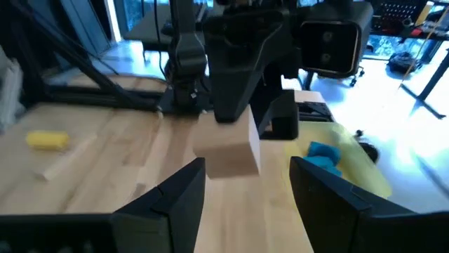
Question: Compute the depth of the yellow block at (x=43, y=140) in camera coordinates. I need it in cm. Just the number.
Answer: 43.4

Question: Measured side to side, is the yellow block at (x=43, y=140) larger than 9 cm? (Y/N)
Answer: N.

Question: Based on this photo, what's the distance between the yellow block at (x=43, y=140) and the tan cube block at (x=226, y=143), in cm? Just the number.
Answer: 47.7

